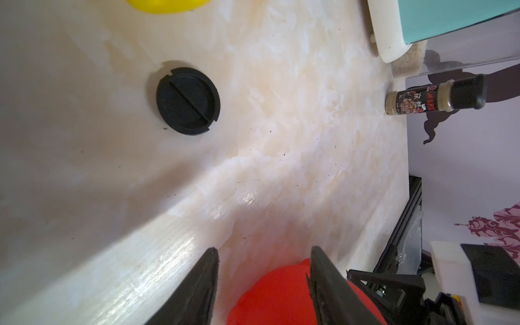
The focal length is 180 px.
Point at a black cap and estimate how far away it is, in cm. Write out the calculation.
Location: (188, 100)
Edges: (165, 121), (211, 81)
Size in the image = sqrt((211 - 165)^2 + (121 - 81)^2) = 61 px
Physical size: about 3.7 cm
Distance = focal length * physical size / size in the image = 180 * 3.7 / 61 = 10.9 cm
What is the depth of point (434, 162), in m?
0.460
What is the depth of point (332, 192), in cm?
23.6
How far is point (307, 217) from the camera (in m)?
0.207
